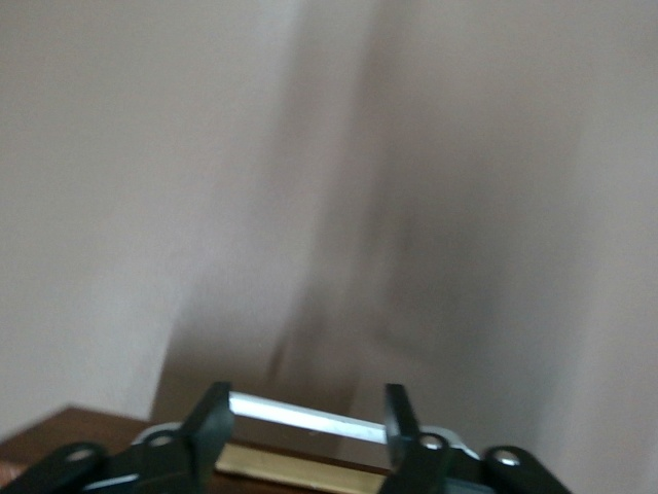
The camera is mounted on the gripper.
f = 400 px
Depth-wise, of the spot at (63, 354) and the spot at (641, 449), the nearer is the spot at (63, 354).
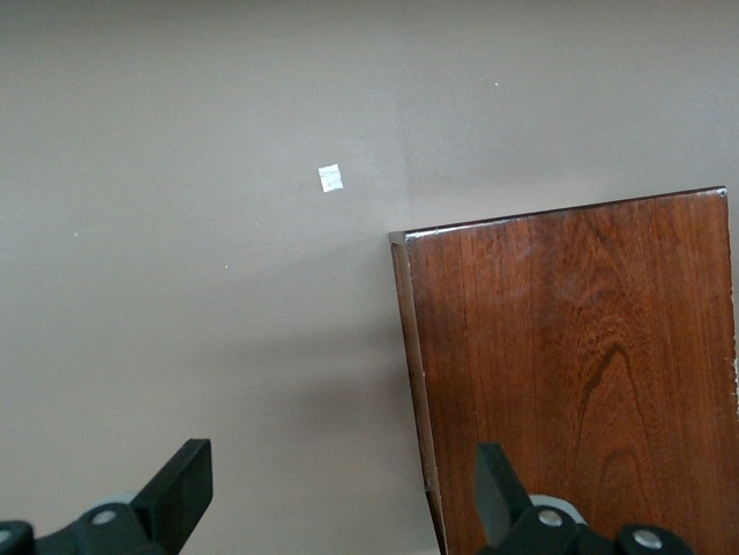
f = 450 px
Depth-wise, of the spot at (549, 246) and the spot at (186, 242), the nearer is the spot at (549, 246).
